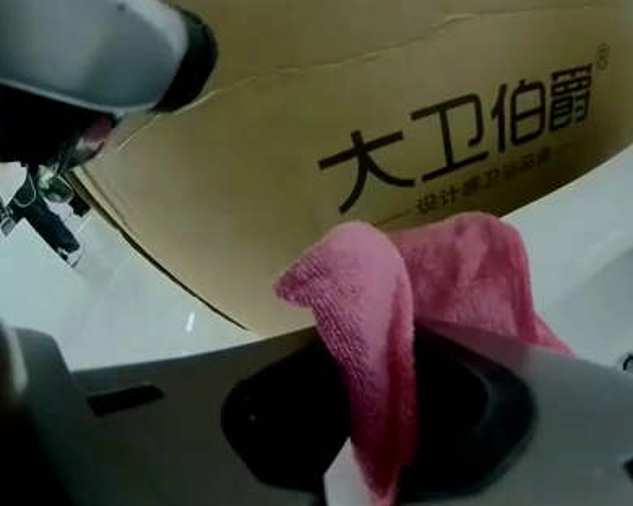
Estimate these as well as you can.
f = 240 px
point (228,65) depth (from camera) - 14.4cm.
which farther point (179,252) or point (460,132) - Point (179,252).
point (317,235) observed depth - 26.4cm.
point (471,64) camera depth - 13.8cm.
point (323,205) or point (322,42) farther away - Point (323,205).
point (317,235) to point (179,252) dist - 15.4cm.
